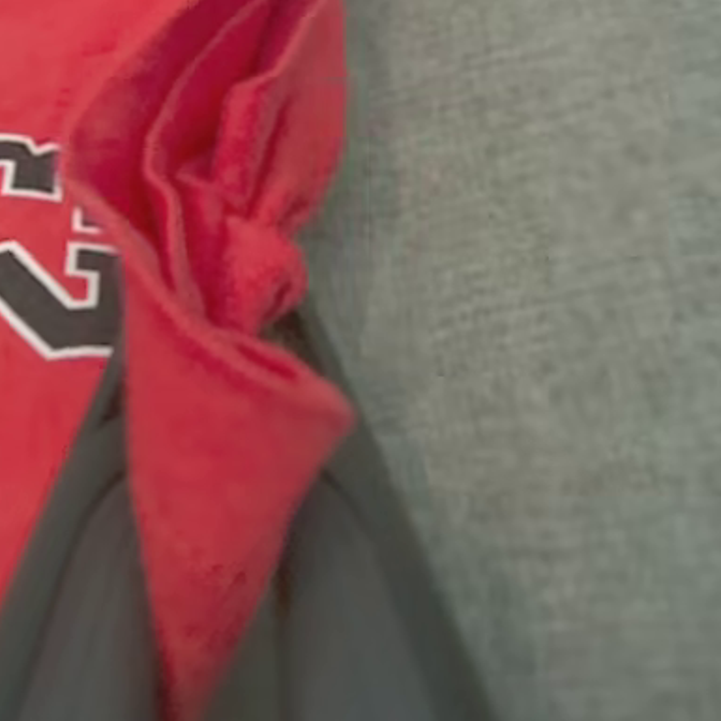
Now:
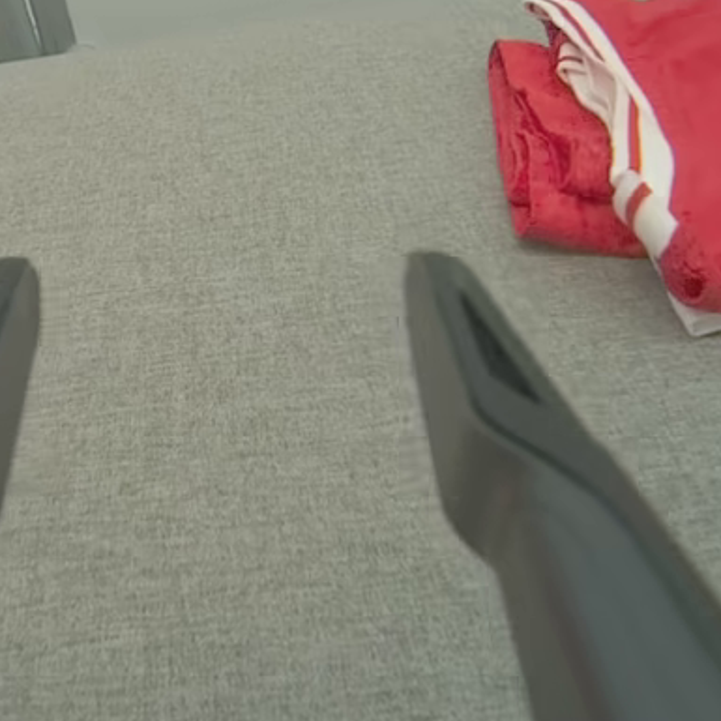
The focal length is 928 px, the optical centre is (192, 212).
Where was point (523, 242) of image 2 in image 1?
out of view
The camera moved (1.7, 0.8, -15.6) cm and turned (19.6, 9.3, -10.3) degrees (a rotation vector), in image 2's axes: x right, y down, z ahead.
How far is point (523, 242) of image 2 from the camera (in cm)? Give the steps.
In image 1: out of view, so can't triangulate
Estimated depth ≈ 27.5 cm
